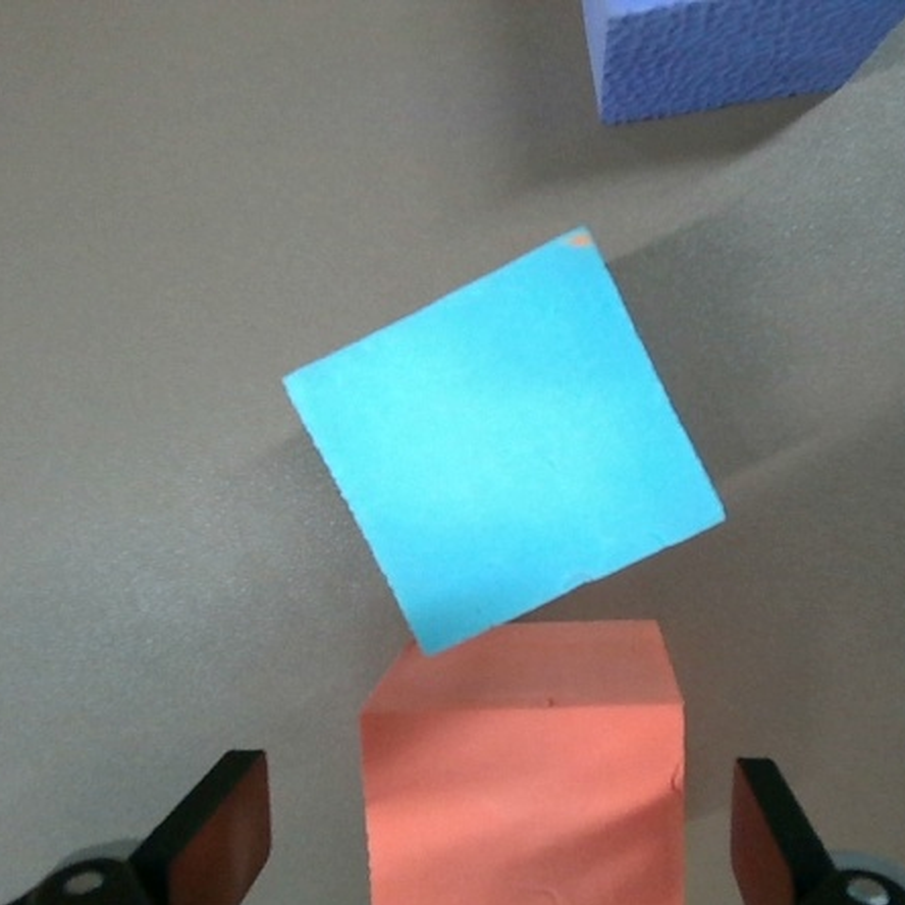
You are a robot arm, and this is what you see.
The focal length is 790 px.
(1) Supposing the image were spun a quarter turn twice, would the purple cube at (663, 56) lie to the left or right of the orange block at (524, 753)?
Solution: Left
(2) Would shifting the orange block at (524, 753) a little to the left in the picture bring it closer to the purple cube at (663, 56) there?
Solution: No
